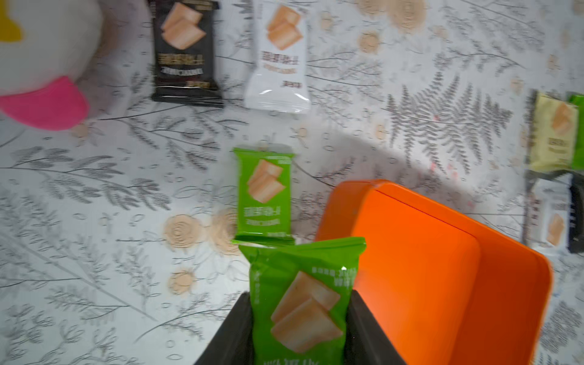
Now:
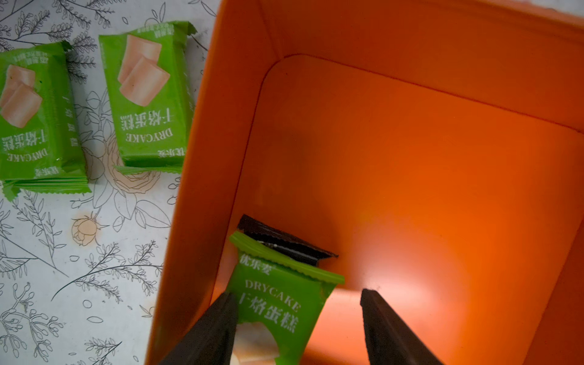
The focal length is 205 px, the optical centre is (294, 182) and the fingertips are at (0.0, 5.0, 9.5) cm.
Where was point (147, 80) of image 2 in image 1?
[268, 188]
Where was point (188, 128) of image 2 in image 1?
[289, 220]
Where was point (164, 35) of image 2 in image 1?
[285, 163]
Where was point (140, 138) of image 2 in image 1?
[255, 223]
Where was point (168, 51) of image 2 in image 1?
[287, 173]
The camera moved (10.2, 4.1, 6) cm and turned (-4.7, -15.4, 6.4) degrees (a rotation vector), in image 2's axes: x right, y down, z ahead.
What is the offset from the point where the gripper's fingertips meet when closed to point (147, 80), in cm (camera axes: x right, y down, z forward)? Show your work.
In image 1: (268, 188)
Lens distortion: small
Corrected for the turn = (268, 188) rotated by (4.7, 15.4, -6.4) degrees = (323, 171)
Parallax in x = 323 - 147 = 176 px
Pixels from centre = 323 - 294 = 29 px
Depth = (focal length * move right - pixels from centre * move ahead) / parallax = (205 * 10.2 - 29 * 6) / 176 = (2091 - 174) / 176 = 1917 / 176 = 10.9 cm
Right of the camera ~ -7.8 cm
Down from the camera ~ -5.1 cm
Offset = (right, down, depth) - fingertips = (-7.8, -5.1, 10.9) - (0.0, 5.0, 9.5) = (-7.8, -10.1, 1.4) cm
Between the fingers? no
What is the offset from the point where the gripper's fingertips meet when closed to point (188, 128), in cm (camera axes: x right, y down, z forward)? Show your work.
In image 1: (289, 220)
Lens distortion: small
Corrected for the turn = (289, 220) rotated by (4.7, 15.4, -6.4) degrees = (348, 201)
Parallax in x = 348 - 188 = 160 px
Pixels from centre = 348 - 294 = 54 px
Depth = (focal length * move right - pixels from centre * move ahead) / parallax = (205 * 10.2 - 54 * 6) / 160 = (2091 - 324) / 160 = 1767 / 160 = 11.0 cm
Right of the camera = (x - centre x) * depth / focal length = (188 - 294) * 11.0 / 205 = -5.7 cm
Down from the camera = (y - centre y) * depth / focal length = (128 - 182) * 11.0 / 205 = -2.9 cm
Offset = (right, down, depth) - fingertips = (-5.7, -2.9, 11.0) - (0.0, 5.0, 9.5) = (-5.7, -7.9, 1.5) cm
Between the fingers? no
